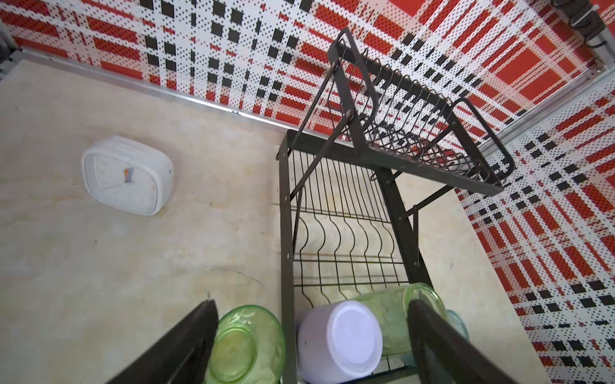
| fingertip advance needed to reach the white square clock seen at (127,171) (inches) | 7.8 |
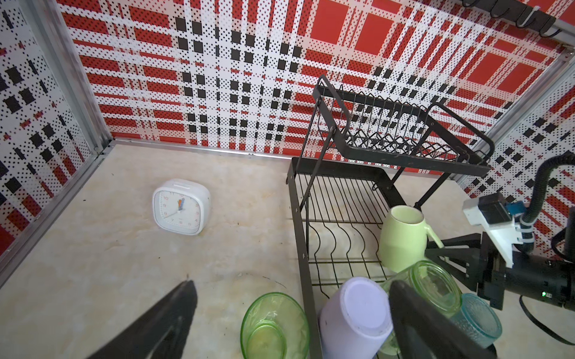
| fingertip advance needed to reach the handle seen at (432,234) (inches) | 8.5 |
